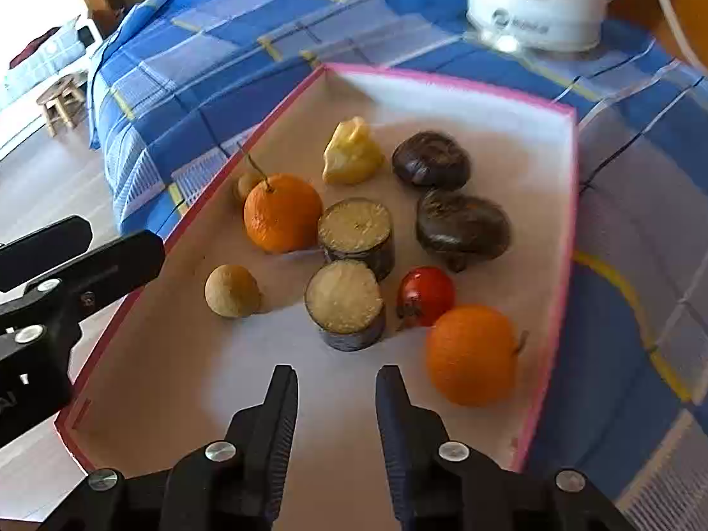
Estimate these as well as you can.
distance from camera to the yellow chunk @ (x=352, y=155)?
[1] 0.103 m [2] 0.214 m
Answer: 2
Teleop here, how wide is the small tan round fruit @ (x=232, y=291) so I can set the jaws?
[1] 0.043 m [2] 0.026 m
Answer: 2
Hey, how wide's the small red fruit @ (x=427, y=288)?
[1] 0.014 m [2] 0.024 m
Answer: 2
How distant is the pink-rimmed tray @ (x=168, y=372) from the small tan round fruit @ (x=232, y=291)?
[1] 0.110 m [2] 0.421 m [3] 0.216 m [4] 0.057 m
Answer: 4
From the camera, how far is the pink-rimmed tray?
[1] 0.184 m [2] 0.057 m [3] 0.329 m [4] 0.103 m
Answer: 1
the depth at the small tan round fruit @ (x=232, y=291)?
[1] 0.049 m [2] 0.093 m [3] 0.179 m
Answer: 3
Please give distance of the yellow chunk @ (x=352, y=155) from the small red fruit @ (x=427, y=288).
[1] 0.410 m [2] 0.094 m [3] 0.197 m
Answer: 2
